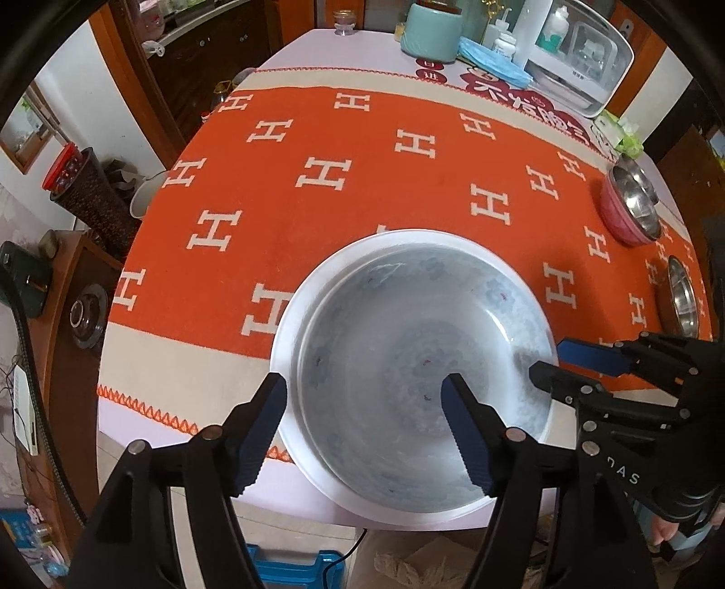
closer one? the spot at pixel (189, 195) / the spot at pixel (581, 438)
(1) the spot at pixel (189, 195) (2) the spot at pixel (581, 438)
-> 2
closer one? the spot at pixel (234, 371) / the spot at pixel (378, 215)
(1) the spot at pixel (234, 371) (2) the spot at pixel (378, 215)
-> 1
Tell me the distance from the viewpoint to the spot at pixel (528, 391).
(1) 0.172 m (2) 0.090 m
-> 1
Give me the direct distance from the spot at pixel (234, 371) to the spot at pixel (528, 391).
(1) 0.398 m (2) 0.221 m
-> 2
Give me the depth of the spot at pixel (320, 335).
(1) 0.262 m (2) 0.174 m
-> 2
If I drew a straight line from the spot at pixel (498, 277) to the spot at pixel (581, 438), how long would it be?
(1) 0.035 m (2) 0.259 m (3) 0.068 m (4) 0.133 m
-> 4
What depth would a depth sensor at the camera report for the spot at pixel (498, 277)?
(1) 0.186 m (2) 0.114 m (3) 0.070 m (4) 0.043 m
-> 1
